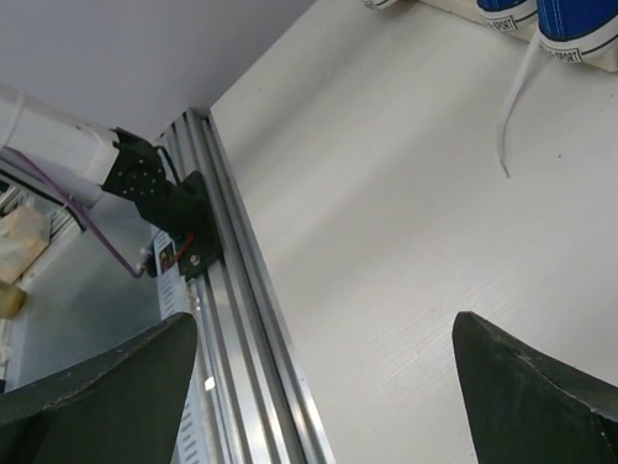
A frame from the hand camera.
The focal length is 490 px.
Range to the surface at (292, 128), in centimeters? 65.9 centimeters
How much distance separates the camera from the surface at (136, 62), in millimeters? 834 millimeters
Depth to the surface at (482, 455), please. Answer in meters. 0.116 meters
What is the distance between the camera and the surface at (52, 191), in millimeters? 962 millimeters
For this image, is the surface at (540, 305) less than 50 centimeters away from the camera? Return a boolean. true
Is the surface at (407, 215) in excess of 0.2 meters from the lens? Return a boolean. true
